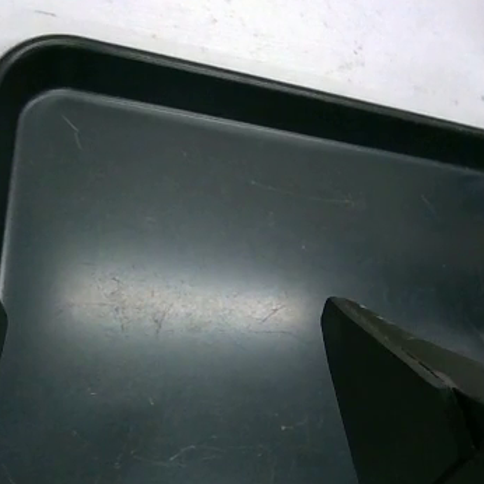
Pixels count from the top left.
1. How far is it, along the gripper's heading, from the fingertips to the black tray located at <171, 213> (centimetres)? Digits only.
10.4
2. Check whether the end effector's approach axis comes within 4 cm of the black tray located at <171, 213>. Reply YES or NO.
NO
